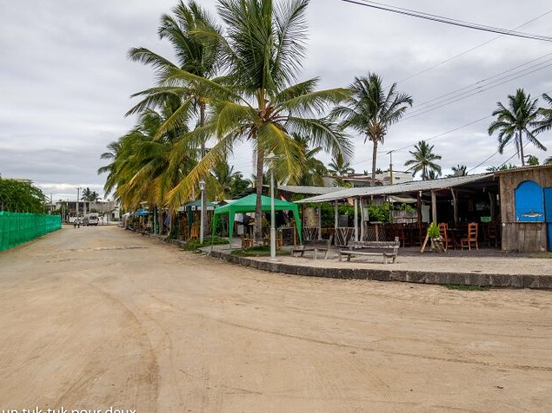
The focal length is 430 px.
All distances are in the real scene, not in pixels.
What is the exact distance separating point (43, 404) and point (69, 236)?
113 feet

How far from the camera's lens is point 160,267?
1341cm

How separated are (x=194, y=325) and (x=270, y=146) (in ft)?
28.3

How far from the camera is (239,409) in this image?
329cm

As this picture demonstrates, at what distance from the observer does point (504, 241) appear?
14110mm

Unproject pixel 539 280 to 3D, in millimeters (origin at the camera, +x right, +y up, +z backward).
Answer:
(5098, -1438, -8249)

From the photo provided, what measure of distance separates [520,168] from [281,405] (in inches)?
507

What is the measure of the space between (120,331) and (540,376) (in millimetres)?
4780

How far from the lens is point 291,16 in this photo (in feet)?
48.3

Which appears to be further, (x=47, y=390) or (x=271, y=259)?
(x=271, y=259)

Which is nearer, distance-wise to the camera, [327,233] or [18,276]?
[18,276]

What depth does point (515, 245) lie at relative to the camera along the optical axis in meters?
13.8

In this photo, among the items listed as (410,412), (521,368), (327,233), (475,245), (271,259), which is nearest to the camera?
(410,412)

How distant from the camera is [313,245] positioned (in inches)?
596

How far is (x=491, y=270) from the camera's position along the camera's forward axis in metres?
9.45

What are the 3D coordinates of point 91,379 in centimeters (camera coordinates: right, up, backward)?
(-169, -159, -393)

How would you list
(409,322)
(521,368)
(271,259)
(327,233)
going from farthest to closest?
(327,233), (271,259), (409,322), (521,368)

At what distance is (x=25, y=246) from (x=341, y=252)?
19148 mm

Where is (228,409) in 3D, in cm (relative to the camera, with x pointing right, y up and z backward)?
(-37, -157, -331)

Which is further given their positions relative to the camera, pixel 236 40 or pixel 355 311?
pixel 236 40

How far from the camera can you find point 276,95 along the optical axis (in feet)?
50.1

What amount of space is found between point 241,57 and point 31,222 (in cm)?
2298

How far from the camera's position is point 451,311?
661cm
